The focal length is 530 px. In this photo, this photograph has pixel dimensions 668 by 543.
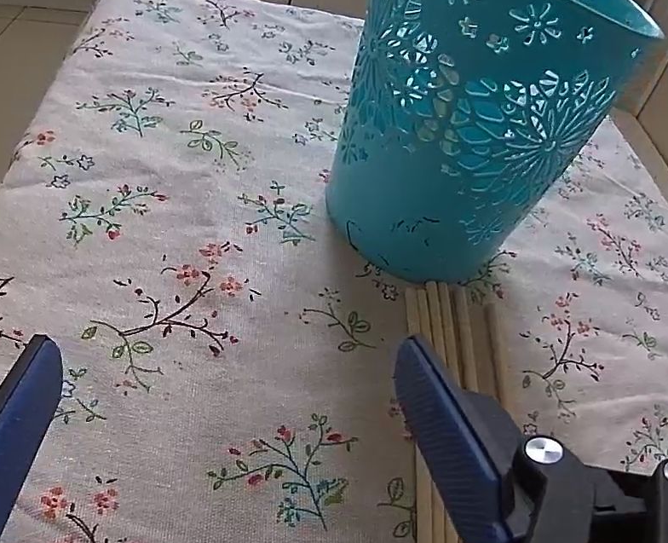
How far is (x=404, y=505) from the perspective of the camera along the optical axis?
0.19 meters

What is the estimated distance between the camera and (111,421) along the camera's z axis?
17.3cm

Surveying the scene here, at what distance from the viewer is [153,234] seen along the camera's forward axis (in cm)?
23.2

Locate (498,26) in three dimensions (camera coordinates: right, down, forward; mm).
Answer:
(58, -79, 157)

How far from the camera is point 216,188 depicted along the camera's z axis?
0.26 metres

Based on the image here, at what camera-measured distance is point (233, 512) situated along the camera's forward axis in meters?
0.17

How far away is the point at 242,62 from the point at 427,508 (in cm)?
30.0

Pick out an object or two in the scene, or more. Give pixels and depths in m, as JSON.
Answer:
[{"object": "teal basket", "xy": [477, 94], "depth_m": 0.179}, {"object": "loose chopsticks", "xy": [468, 349], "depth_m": 0.244}]

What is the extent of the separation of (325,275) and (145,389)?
102 millimetres

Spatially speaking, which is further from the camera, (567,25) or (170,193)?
(170,193)

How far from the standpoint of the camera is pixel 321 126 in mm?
325

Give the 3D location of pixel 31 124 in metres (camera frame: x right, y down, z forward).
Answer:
(-0.165, -0.079, 0.247)

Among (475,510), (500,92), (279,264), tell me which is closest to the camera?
(475,510)

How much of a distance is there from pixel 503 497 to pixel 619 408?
0.22 m

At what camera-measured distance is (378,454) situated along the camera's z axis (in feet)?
0.66

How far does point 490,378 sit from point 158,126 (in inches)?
8.78

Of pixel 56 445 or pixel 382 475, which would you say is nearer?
pixel 56 445

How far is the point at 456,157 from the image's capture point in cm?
20.3
